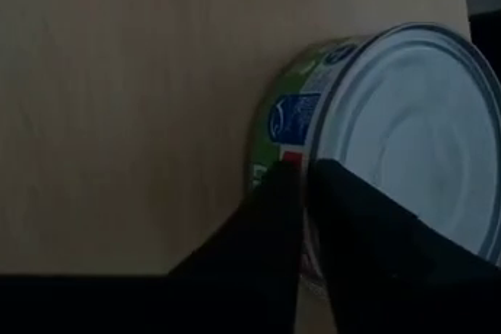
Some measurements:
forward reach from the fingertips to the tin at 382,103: 1.1 cm
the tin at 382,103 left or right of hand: Right
